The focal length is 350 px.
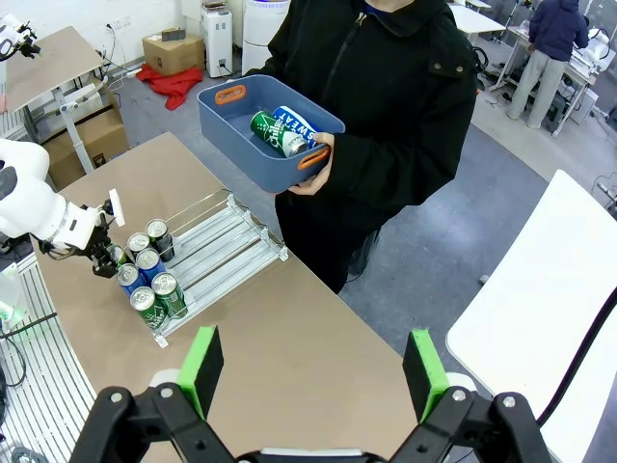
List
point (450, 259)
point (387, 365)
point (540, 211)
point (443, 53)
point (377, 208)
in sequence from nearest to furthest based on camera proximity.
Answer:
point (443, 53), point (387, 365), point (377, 208), point (540, 211), point (450, 259)

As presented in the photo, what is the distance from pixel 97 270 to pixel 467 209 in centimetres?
228.0

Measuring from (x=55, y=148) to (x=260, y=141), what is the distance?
1.832m

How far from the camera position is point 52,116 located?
6.138 ft

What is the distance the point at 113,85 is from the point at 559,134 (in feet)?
16.017

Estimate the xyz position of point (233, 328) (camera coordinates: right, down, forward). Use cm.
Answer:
(-16.6, 19.8, 75.4)

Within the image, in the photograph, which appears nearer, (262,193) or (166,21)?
(262,193)

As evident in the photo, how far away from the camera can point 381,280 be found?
1883 mm

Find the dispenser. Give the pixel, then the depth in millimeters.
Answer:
(223,241), 878 millimeters

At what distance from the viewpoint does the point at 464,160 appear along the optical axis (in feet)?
8.463

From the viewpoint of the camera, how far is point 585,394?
704 mm

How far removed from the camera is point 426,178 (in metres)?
0.679

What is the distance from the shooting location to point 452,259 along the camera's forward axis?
2.002 m

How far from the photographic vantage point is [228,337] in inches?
29.13

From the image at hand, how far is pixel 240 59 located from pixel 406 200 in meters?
3.010

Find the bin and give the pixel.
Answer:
(231, 122)

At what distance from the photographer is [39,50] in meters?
1.244

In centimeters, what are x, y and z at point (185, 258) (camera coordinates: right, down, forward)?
(-30.6, 4.7, 83.4)

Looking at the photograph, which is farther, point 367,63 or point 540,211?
point 540,211
